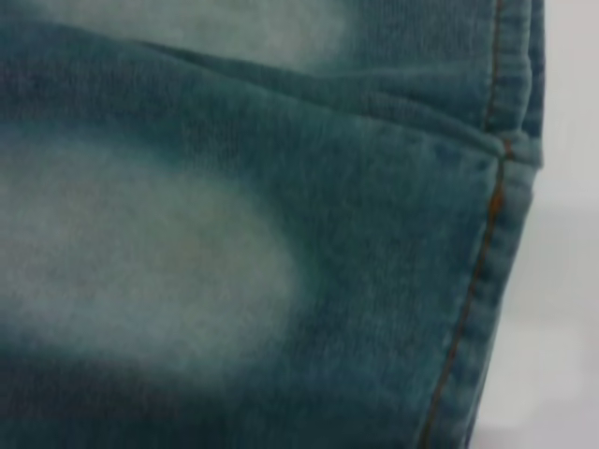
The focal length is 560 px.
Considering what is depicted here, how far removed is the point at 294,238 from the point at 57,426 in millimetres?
116

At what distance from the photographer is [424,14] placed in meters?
0.281

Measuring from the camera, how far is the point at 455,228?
0.760 ft

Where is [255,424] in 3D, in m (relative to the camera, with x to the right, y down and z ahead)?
(-0.019, 0.076, 0.217)

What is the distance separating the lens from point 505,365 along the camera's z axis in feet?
0.752

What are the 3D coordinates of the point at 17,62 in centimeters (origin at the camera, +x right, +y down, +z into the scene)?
(-12.9, -7.3, 25.5)

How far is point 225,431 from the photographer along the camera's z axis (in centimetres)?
21.6

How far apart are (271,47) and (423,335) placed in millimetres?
155

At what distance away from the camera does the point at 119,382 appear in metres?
0.223

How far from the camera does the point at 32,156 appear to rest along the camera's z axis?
251mm

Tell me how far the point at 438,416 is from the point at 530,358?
0.153 ft

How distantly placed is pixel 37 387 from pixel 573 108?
0.857ft

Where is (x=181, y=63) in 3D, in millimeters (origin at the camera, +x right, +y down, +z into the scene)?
(-55, -72, 251)

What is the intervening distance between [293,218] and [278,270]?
23 millimetres

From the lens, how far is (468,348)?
22.3 cm

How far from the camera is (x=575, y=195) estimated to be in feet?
0.829

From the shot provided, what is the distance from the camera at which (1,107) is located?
253mm
